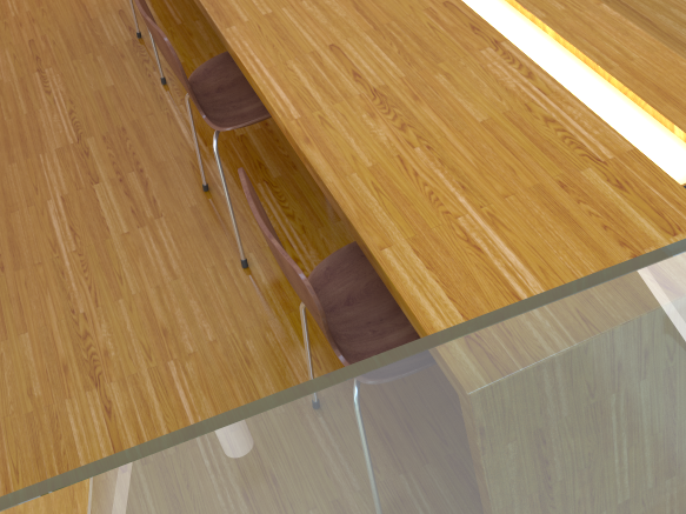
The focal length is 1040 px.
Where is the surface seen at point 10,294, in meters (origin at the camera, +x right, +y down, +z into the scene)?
(-0.92, 0.10, 2.95)

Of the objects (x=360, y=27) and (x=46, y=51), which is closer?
(x=360, y=27)

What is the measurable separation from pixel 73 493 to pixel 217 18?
61.0 inches

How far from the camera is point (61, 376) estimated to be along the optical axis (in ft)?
8.68

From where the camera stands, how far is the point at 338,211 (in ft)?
6.42

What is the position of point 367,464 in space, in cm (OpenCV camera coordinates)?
(4, 29, 147)

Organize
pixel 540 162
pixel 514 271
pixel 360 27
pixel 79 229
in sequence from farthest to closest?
1. pixel 79 229
2. pixel 360 27
3. pixel 540 162
4. pixel 514 271

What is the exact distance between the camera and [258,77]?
2342mm

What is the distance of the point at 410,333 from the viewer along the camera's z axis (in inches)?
77.3

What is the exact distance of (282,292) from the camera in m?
2.71

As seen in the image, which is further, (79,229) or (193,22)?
(193,22)

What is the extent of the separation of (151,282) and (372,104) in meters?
0.98

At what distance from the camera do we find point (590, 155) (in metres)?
1.87

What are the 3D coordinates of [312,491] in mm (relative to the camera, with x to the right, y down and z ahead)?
(-43, 329, 1467)

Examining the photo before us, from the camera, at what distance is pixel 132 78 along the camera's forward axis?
3754 millimetres

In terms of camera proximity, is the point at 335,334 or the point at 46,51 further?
the point at 46,51

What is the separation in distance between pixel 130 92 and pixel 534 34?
1.82 meters

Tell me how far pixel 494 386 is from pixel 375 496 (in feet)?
0.80

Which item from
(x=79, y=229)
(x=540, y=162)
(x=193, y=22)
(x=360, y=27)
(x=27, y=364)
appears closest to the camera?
(x=540, y=162)

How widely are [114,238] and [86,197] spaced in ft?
0.87

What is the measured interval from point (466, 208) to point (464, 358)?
1.62 feet

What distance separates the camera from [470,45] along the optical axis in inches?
88.8

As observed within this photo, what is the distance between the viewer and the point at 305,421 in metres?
1.38
